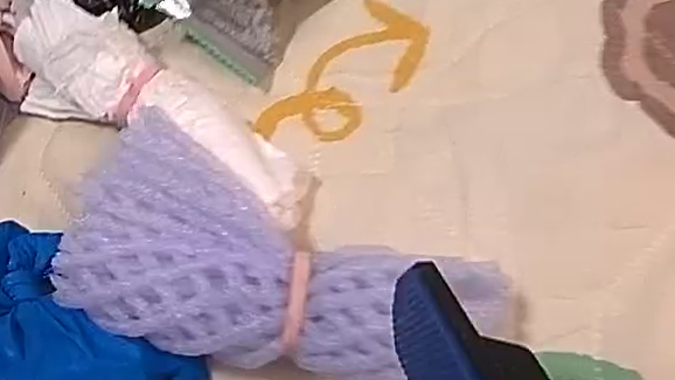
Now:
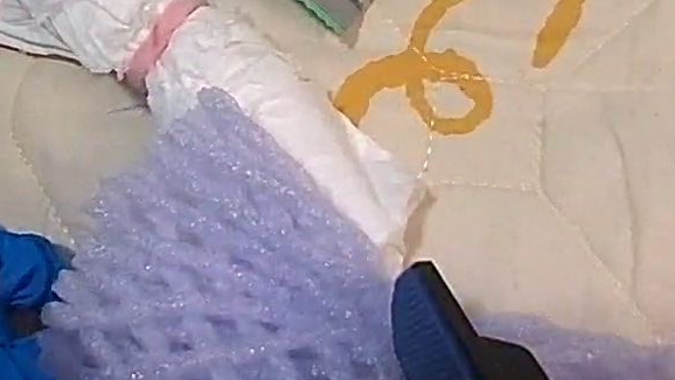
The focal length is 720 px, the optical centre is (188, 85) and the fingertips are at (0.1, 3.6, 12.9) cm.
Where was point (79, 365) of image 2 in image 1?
[76, 292]
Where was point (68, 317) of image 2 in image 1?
[66, 260]
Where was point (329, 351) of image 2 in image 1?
[228, 268]
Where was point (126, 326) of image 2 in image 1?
[102, 263]
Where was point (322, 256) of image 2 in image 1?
[223, 209]
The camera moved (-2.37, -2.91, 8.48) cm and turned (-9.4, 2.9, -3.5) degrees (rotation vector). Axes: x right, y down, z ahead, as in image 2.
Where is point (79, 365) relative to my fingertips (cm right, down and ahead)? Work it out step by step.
Match in image 1: (76, 292)
Lens distortion: noticeable, but triangulation still works here
Without the rotation = (76, 292) rotated by (9.4, -2.9, 3.5) degrees = (34, 162)
Shift in y = 162 - 365 = -203 px
Pixels from centre = 162 - 85 = 77 px
Depth = (focal length * move down - pixels from centre * move ahead) / shift = (720 * (-2.91) - 77 * 8.48) / (-203) = (-2095.2 - 652.96) / (-203) = -2748.16 / (-203) = 13.5 cm
Right of the camera: about -2.2 cm
Down from the camera: about 5.6 cm
From the fingertips = (right, down, depth) - fingertips = (-2.2, 5.6, 13.5) - (0.1, 3.6, 12.9) = (-2.3, 2.0, 0.6) cm
Would the fingertips close on that exact spot? no
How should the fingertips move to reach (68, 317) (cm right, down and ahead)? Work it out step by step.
Match in image 1: (66, 260)
Lens distortion: small
Without the rotation = (66, 260) rotated by (9.4, -2.9, 3.5) degrees = (25, 131)
Shift in y = 131 - 317 = -186 px
Pixels from centre = 131 - 85 = 46 px
Depth = (focal length * move down - pixels from centre * move ahead) / shift = (720 * (-2.91) - 46 * 8.48) / (-186) = (-2095.2 - 390.08) / (-186) = -2485.28 / (-186) = 13.4 cm
Right of the camera: about -2.3 cm
Down from the camera: about 4.5 cm
From the fingertips = (right, down, depth) - fingertips = (-2.3, 4.5, 13.4) - (0.1, 3.6, 12.9) = (-2.4, 0.9, 0.5) cm
Would the fingertips close on that exact spot? maybe
